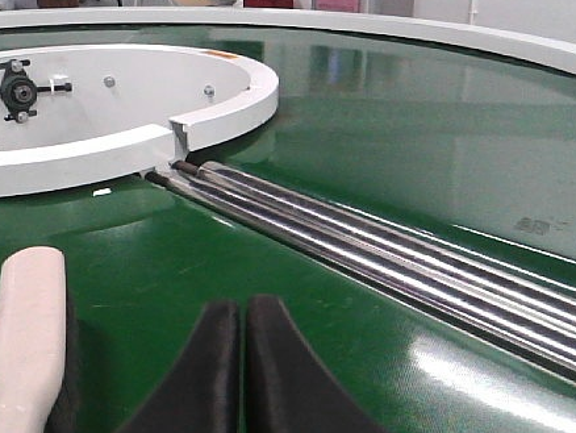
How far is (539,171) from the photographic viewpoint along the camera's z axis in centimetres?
69.6

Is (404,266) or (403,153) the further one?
(403,153)

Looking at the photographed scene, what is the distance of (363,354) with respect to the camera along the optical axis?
407mm

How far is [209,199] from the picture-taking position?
625mm

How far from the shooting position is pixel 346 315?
444 millimetres

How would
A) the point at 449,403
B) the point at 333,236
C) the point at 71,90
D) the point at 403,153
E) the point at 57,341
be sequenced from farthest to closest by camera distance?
the point at 71,90 > the point at 403,153 > the point at 333,236 > the point at 449,403 > the point at 57,341

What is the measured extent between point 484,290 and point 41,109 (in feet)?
2.839

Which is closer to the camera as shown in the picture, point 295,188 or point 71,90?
point 295,188

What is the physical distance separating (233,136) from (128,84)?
0.446m

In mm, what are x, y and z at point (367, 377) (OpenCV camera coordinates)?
(46, 93, 389)

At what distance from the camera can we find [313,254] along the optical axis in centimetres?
53.0

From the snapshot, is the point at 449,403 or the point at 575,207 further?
the point at 575,207

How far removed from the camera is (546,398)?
377 millimetres

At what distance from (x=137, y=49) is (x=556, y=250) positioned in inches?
31.63

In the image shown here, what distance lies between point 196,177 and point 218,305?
0.568 meters

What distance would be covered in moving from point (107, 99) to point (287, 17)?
24.12 inches

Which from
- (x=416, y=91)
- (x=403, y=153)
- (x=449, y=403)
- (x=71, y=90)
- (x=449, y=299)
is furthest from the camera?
(x=71, y=90)

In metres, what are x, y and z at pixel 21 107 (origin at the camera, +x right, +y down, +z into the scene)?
(-0.451, -0.185, 1.067)

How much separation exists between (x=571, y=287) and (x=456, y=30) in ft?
3.114

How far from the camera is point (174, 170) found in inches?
27.18

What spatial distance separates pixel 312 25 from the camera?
154.0 centimetres

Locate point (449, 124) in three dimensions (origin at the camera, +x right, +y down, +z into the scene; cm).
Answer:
(20.5, -11.9, 84.8)

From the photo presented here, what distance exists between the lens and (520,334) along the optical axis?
17.39 inches
